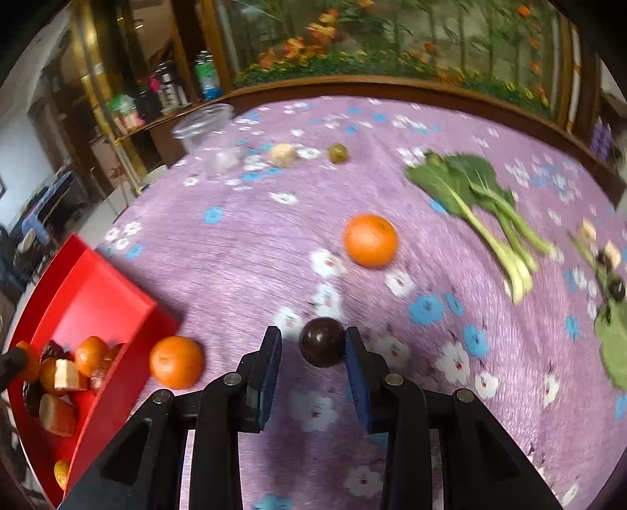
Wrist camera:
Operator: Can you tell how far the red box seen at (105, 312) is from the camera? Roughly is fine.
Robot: around 158 millimeters
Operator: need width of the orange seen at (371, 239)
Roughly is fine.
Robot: around 35 millimeters
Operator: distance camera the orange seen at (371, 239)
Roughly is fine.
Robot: around 141 millimeters
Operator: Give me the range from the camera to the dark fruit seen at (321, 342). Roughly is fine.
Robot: around 115 millimeters
